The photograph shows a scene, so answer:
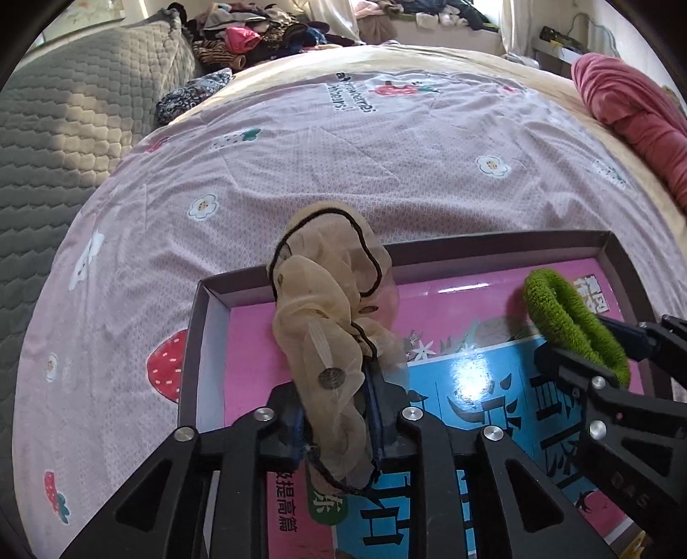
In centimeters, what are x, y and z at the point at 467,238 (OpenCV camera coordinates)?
(7.3, -3.3, 13.7)

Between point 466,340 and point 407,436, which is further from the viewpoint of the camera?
point 466,340

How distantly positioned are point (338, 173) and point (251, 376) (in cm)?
17.1

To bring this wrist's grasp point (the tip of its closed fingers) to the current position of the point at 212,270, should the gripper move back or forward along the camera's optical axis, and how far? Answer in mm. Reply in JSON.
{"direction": "forward", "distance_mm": 51}

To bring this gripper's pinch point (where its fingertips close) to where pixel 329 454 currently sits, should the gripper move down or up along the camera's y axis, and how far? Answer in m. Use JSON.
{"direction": "down", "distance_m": 0.023}

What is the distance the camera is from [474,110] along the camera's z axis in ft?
0.860

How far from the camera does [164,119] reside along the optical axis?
23.22 inches

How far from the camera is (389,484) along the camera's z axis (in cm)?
10.4

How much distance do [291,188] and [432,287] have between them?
5.51 inches

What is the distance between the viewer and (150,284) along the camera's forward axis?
0.612 feet

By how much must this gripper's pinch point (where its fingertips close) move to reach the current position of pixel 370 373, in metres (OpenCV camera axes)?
(0.012, -0.005, -0.033)

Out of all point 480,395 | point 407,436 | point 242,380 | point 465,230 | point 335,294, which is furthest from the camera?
point 465,230

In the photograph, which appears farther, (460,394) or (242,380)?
(242,380)

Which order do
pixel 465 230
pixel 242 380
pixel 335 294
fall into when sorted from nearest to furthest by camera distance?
pixel 335 294
pixel 242 380
pixel 465 230

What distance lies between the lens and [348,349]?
3.57 inches

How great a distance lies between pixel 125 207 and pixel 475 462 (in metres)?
0.434

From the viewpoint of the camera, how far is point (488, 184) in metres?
0.182

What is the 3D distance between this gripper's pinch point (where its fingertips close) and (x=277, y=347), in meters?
0.039

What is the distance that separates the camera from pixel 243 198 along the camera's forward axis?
208 millimetres

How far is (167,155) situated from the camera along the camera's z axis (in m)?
0.320

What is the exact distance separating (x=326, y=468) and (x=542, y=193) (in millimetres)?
256

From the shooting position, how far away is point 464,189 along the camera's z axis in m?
0.181

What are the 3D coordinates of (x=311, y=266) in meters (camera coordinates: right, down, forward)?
(-0.010, -0.011, 0.098)

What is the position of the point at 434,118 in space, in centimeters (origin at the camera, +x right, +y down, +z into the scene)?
(11.3, -20.8, 25.0)

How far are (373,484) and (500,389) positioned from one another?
8.1 cm

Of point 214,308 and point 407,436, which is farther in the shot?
point 214,308

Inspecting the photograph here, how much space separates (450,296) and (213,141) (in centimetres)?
35.8
